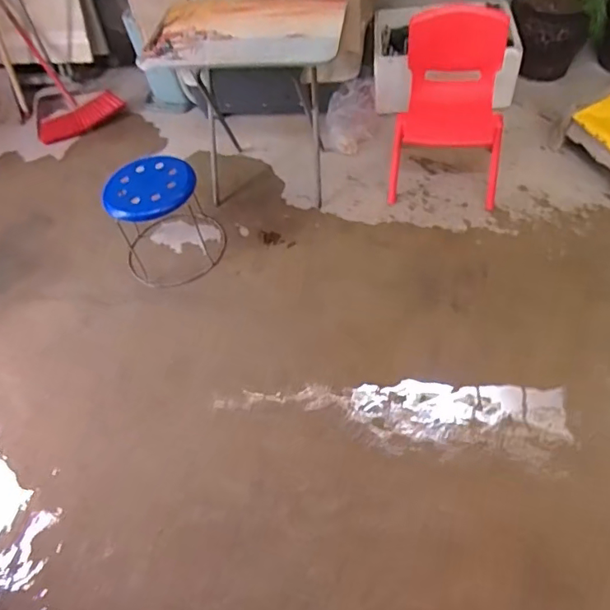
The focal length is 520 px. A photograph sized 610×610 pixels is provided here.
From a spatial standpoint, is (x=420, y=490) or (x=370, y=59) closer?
(x=420, y=490)

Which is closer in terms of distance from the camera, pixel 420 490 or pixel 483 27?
pixel 420 490

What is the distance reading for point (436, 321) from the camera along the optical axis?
1.49 m

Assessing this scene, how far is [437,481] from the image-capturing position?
46.90 inches

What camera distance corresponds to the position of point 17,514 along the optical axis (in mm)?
1259

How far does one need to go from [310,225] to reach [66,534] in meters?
1.13

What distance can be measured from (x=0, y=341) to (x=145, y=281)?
0.44 m

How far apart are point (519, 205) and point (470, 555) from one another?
113.3 cm

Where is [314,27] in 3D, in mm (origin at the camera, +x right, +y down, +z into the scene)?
(26, -798, 1474)

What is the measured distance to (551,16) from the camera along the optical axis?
6.251ft

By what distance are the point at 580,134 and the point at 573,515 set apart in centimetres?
125.6

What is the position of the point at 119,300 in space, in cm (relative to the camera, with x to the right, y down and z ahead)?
(-56.7, -1.3, 158.8)

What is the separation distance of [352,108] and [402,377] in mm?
1071

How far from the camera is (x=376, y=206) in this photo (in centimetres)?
178.1

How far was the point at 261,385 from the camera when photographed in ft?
4.66

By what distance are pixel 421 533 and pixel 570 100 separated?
5.635 feet

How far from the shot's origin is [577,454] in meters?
1.25

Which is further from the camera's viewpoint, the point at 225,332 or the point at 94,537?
the point at 225,332

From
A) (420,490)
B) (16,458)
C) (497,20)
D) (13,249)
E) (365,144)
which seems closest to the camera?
(420,490)

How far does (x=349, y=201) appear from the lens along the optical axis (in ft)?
5.90

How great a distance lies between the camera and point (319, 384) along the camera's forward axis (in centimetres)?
141.6

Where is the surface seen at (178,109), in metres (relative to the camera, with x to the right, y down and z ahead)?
(-0.545, -0.840, 2.217)

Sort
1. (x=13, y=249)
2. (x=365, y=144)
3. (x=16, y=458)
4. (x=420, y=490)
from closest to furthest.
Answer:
(x=420, y=490)
(x=16, y=458)
(x=13, y=249)
(x=365, y=144)
